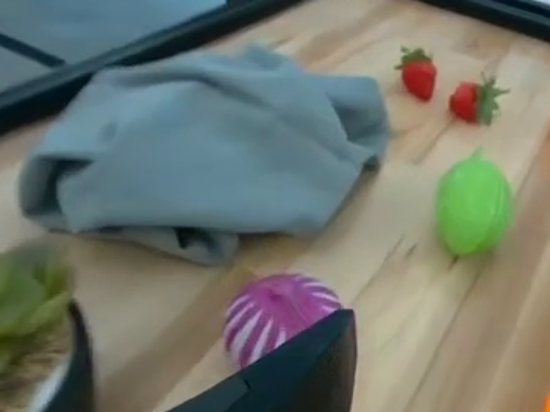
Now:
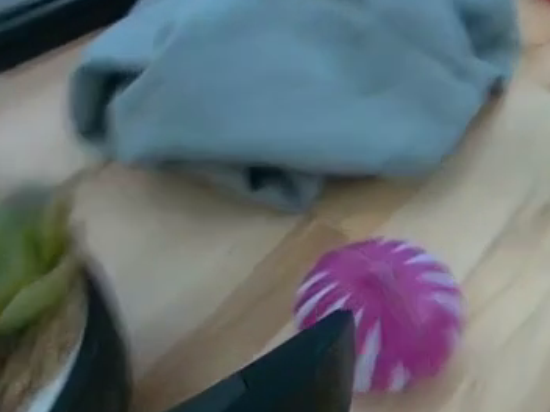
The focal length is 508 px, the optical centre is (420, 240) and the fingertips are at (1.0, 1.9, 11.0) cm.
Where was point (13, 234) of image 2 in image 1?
[28, 272]
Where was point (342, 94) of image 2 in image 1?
[251, 172]
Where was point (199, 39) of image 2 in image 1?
[136, 135]
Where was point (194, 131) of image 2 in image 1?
[136, 203]
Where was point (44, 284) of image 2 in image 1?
[50, 307]
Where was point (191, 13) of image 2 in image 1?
[132, 116]
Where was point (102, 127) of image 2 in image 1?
[54, 203]
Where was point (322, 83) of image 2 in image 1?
[235, 164]
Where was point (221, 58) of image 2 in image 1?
[155, 149]
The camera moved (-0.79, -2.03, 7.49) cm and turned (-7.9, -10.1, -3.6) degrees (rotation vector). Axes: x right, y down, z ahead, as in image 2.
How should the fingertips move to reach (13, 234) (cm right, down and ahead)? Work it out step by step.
In image 1: (28, 272)
Lens distortion: small
With the camera's turn undone = (28, 272) rotated by (7.9, 10.1, 3.6) degrees = (155, 183)
Parallax in x = 155 − 13 = 142 px
Pixels from centre = 155 − 420 = -265 px
Depth = (focal length × move right − pixels from centre × move ahead) ÷ parallax = (508 × (-0.79) − (-265) × 7.49) ÷ 142 = (-401.32 − (-1984.85)) ÷ 142 = 1583.53 ÷ 142 = 11.2 cm
Right of the camera = (x − centre x) × depth ÷ focal length = (13 − 420) × 11.2 ÷ 508 = -9.0 cm
Down from the camera = (y − centre y) × depth ÷ focal length = (234 − 240) × 11.2 ÷ 508 = -0.1 cm
From the fingertips = (right, down, depth) − fingertips = (-9.0, -0.1, 11.2) − (1.0, 1.9, 11.0) = (-10.0, -2.0, 0.2) cm
Would closing now pinch that exact spot? no
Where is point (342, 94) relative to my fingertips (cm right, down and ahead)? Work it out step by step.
In image 1: (251, 172)
Lens distortion: small
With the camera's turn undone = (251, 172) rotated by (7.9, 10.1, 3.6) degrees = (349, 95)
Parallax in x = 349 − 342 = 7 px, too small to triangulate
Estimated depth ≈ 21.4 cm
Right of the camera = (x − centre x) × depth ÷ focal length = (342 − 420) × 21.4 ÷ 508 = -3.3 cm
Down from the camera = (y − centre y) × depth ÷ focal length = (94 − 240) × 21.4 ÷ 508 = -6.2 cm
From the fingertips = (right, down, depth) − fingertips = (-3.3, -6.2, 21.4) − (1.0, 1.9, 11.0) = (-4.3, -8.1, 10.4) cm
Would closing now pinch that exact spot? no
